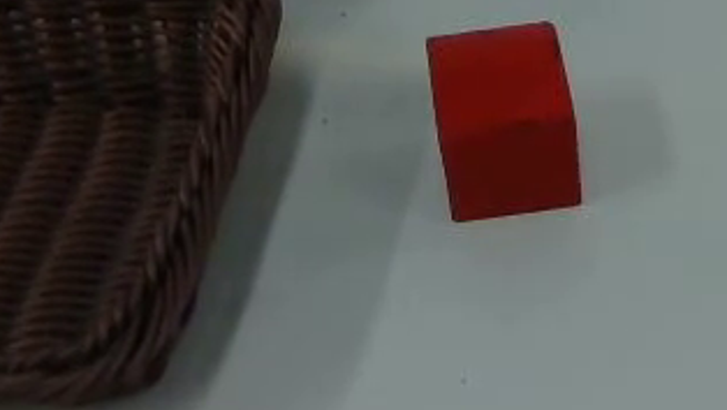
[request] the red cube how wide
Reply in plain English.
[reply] It's about 4.6 centimeters across.
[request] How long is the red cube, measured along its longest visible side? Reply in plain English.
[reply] Approximately 6.7 centimeters.
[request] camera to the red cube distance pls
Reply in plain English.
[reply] It's 47.8 centimeters away.
